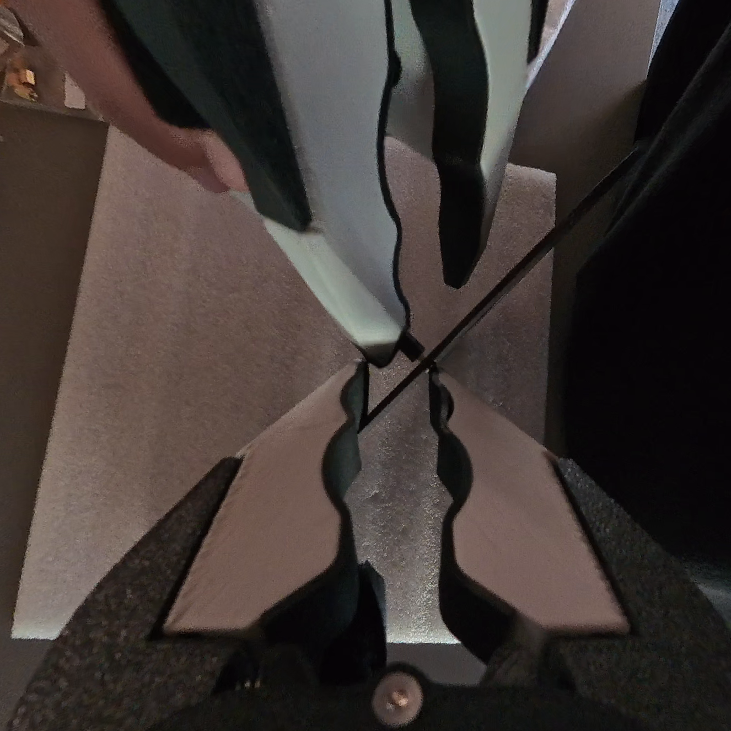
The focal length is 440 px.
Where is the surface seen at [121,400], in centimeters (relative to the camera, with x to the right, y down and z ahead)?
(-13.2, 2.2, 25.6)

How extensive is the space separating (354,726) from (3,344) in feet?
0.951

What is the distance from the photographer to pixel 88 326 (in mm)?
264

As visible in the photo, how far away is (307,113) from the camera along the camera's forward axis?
7.8 centimetres

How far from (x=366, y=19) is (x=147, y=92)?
0.134 feet

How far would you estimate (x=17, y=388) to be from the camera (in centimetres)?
25.4

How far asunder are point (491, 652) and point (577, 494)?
0.107 feet

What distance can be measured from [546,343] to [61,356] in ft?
0.940

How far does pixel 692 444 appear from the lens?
175 mm

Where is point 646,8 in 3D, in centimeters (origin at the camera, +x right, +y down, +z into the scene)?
(22.3, -27.6, 36.1)

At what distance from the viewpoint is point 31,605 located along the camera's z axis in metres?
0.229

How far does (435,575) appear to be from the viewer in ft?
0.815

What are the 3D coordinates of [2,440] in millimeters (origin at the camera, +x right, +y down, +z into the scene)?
(-188, 42, 248)

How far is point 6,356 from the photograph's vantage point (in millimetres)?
258

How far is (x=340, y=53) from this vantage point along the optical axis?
78 millimetres

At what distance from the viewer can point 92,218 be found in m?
0.278
